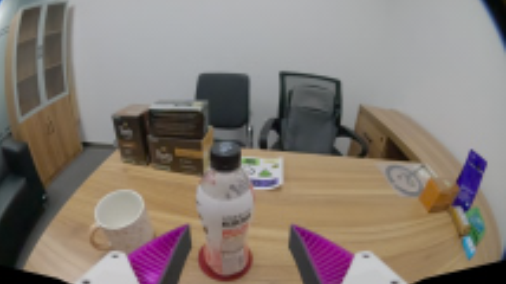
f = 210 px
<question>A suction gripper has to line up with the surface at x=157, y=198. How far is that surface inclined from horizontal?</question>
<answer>0 degrees.</answer>
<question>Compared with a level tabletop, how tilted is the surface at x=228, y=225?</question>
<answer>90 degrees.</answer>
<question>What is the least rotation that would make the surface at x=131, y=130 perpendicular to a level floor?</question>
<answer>2 degrees.</answer>
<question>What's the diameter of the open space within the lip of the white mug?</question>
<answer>0.084 m.</answer>
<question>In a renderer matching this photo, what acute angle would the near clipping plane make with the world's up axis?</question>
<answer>27 degrees.</answer>
